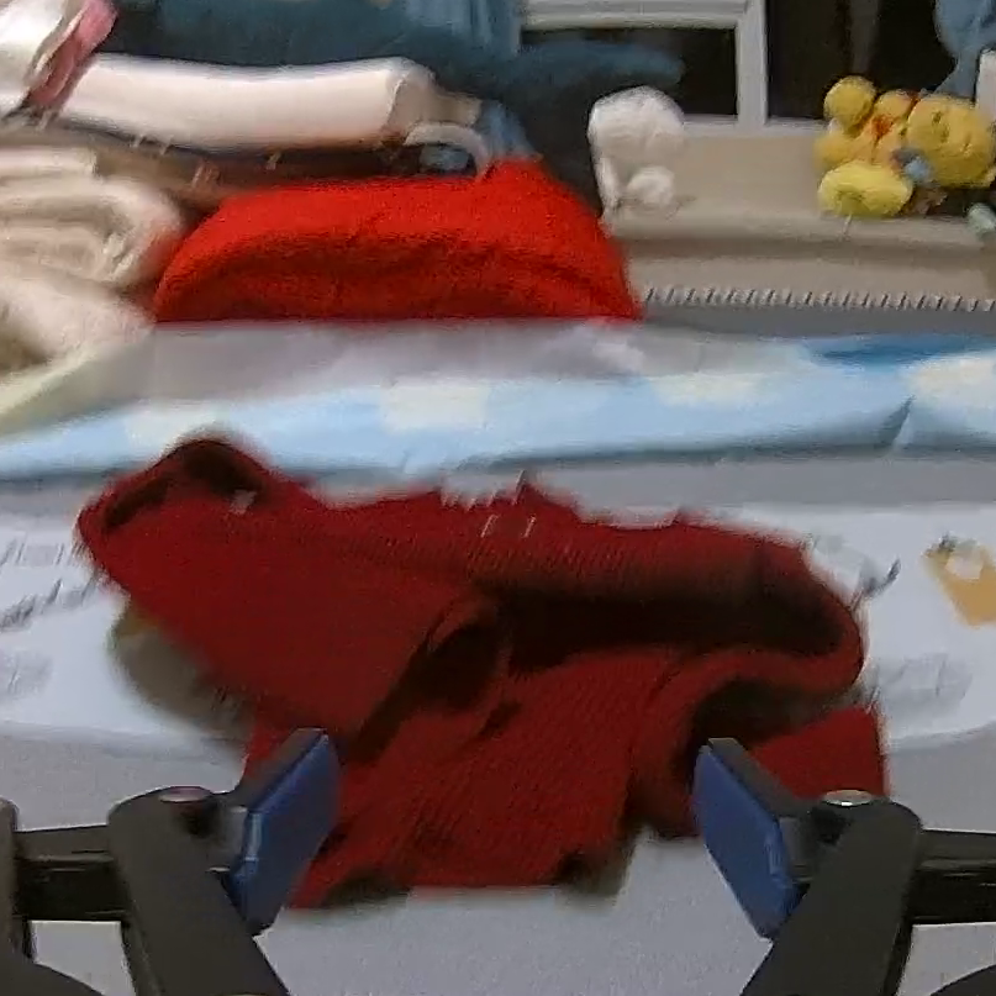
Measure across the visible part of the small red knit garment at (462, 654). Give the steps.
Real size ≈ 37.4 cm
Edge pixels: (211, 677), (855, 620)
Apparent size = √((855 − 211)² + (677 − 620)²) = 647 px
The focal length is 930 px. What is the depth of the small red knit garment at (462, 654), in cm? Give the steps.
Distance = focal length × real size / apparent size = 930 × 37.4 / 647 = 53.8 cm
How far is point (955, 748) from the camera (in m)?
0.474
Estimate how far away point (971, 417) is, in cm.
86.0
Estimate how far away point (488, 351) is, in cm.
102.2
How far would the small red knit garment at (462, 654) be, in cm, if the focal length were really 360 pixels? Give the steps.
Distance = focal length × real size / apparent size = 360 × 37.4 / 647 = 20.8 cm
